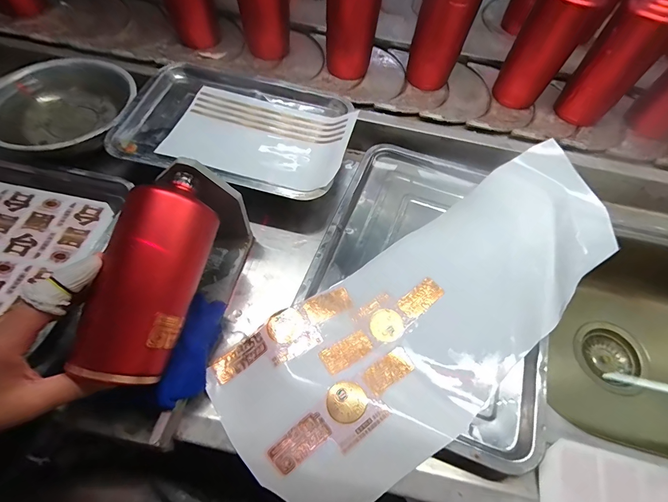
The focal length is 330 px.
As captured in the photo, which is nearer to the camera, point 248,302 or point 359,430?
point 359,430

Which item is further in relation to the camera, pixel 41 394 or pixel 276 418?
pixel 276 418

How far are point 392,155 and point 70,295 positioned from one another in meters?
0.443

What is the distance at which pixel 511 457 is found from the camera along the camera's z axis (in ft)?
1.036

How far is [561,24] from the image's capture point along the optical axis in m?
0.468

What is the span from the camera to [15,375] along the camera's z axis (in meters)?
0.246

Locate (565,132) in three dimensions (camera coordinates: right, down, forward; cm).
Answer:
(39.1, -19.9, 55.4)

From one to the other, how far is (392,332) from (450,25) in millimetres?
463

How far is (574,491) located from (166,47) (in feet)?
2.918

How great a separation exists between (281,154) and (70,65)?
0.410 m

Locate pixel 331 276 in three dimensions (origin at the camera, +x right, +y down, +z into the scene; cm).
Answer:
(-0.4, 3.2, 41.5)

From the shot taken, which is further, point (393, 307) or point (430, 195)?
point (430, 195)

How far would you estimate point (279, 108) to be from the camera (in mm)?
505

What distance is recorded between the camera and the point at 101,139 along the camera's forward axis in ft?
1.482

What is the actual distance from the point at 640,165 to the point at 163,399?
0.739 meters

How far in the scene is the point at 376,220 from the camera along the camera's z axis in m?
0.473

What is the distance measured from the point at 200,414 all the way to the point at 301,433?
10.7cm

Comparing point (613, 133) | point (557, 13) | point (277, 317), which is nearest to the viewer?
point (277, 317)

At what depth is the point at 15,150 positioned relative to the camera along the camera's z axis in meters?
0.423

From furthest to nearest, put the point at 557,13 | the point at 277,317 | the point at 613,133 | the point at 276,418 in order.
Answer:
the point at 613,133
the point at 557,13
the point at 277,317
the point at 276,418

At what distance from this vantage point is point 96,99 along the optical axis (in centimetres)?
51.4

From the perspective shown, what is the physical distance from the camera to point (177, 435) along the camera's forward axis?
0.315 meters

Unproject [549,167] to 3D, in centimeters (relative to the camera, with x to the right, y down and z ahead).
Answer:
(32.6, -12.6, 49.7)
